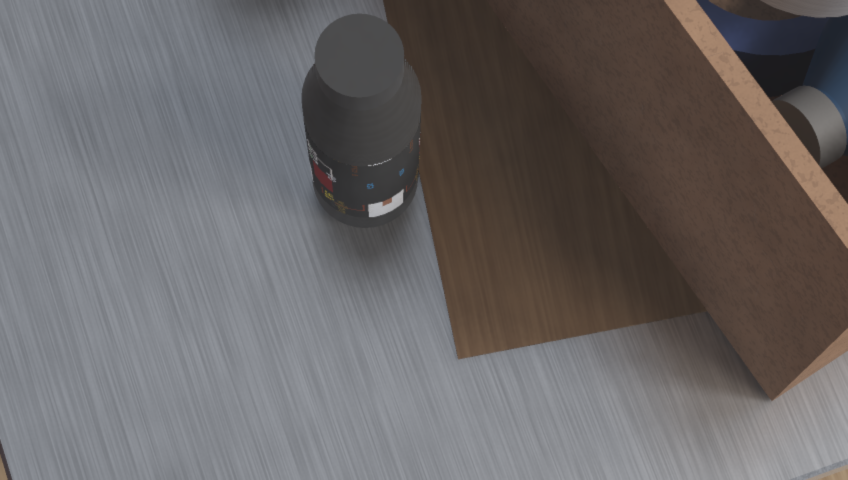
Prompt: Which one is more in the foreground, pixel x=383, y=84 or pixel x=345, y=212?
Response: Pixel x=383, y=84.

Prompt: Estimate depth: the bottle near x=362, y=122. Report lengths in cm.
Response: About 63.7 cm.

Prompt: Distance of pixel x=287, y=58 from the lens? Report lengths in cm.
Response: About 76.1 cm.

Prompt: I'd like the distance from the camera to pixel x=111, y=83. Report lengths in cm.
Response: About 75.7 cm.

